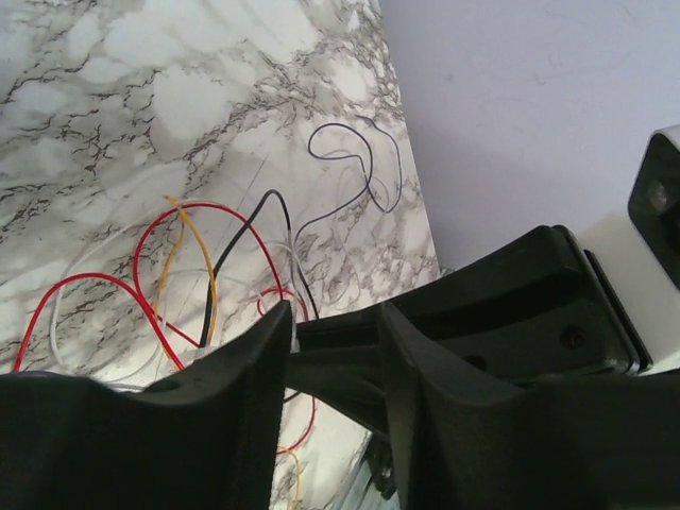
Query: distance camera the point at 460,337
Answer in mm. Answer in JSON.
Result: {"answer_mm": 154}
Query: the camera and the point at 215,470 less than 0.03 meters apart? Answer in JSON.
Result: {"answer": false}
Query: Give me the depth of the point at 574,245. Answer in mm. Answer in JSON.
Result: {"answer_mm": 153}
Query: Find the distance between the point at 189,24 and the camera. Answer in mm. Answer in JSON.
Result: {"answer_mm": 267}
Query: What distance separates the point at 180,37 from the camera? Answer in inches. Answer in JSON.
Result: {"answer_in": 10.2}
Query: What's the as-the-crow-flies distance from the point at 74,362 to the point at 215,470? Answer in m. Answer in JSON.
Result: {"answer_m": 0.167}
